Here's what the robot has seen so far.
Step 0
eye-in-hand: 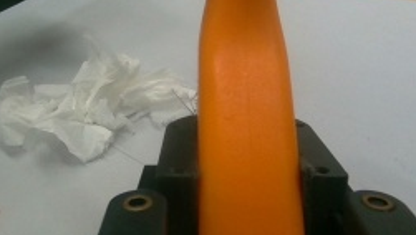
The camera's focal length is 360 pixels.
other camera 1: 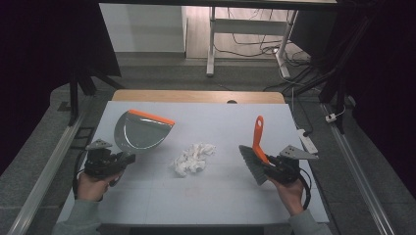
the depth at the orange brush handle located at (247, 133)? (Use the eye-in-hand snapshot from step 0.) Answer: 8.0 cm
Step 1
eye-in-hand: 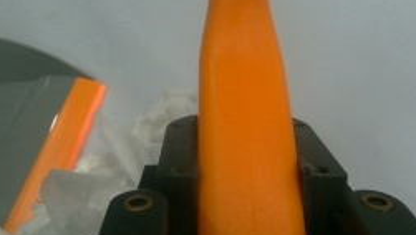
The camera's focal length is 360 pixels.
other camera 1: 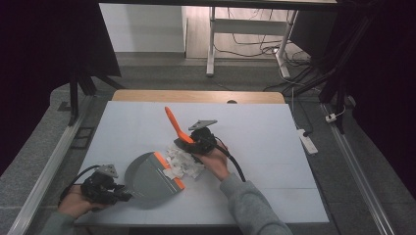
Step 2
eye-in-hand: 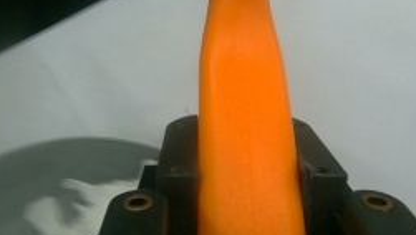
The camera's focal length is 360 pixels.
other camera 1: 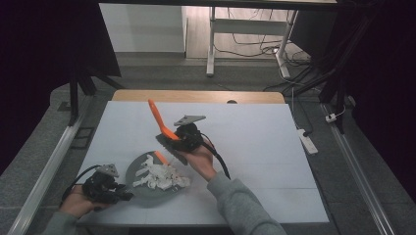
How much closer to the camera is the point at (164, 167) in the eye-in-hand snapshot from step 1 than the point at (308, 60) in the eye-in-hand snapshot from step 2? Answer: 18.6 cm
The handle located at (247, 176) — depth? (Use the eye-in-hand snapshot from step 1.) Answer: 7.9 cm
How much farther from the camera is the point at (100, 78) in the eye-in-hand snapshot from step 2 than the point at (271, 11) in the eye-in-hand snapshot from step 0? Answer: 19.4 cm
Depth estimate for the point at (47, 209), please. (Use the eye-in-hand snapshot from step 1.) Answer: 15.9 cm
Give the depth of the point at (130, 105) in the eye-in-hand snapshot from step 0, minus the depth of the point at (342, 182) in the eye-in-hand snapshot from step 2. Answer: 21.6 cm
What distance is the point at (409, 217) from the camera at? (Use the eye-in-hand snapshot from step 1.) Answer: 6.6 cm
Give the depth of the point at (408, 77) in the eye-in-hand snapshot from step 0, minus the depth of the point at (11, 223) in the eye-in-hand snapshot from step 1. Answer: 12.9 cm
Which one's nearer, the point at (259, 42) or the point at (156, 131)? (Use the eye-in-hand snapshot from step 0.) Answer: The point at (259, 42)
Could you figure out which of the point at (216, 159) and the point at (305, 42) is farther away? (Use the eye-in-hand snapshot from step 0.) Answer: The point at (305, 42)
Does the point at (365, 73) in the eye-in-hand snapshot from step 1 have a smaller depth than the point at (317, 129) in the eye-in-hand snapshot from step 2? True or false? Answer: True
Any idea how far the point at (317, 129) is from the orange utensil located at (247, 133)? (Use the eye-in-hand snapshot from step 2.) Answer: 15.4 cm
